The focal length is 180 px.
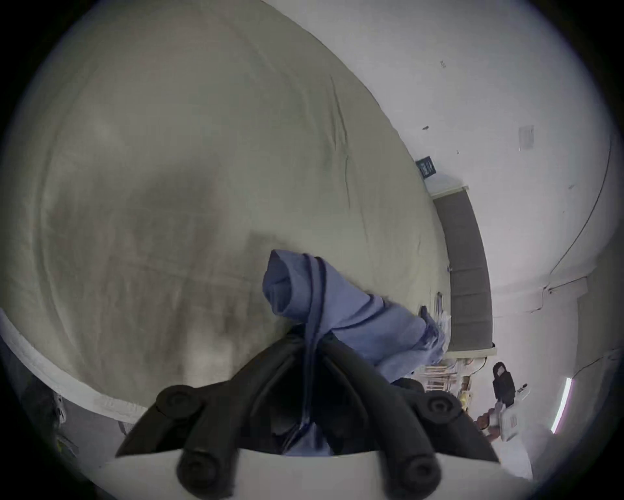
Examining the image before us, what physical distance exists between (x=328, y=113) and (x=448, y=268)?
1.105m

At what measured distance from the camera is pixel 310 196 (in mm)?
194

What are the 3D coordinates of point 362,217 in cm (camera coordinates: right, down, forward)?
(7.6, -5.0, 27.0)

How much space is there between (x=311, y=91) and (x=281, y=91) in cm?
8.8

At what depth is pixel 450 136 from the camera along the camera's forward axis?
32.16 inches

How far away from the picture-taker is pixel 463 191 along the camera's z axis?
3.505 ft

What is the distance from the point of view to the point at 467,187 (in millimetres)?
1065

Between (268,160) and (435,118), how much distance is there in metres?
1.203

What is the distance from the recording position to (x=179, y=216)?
100mm

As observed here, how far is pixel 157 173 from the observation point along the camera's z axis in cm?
9.0

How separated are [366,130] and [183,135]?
43.4cm

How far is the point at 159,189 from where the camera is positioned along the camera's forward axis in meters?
0.091

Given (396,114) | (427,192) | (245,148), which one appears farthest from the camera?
(427,192)

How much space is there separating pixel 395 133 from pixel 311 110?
34.41 inches

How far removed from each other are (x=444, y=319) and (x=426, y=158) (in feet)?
3.427

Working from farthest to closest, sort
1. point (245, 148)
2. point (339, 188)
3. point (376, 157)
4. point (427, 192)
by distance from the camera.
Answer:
point (427, 192) > point (376, 157) > point (339, 188) > point (245, 148)

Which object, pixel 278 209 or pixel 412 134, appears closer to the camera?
pixel 278 209

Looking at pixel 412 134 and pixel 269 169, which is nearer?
pixel 269 169

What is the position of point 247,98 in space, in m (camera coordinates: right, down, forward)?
(-0.071, -0.165, 0.148)

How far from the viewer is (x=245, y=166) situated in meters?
0.142

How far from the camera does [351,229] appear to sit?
24.1 cm

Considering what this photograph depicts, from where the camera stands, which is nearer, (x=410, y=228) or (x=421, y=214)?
(x=410, y=228)

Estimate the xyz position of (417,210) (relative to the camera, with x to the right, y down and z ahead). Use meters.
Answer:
(0.390, -0.152, 0.608)
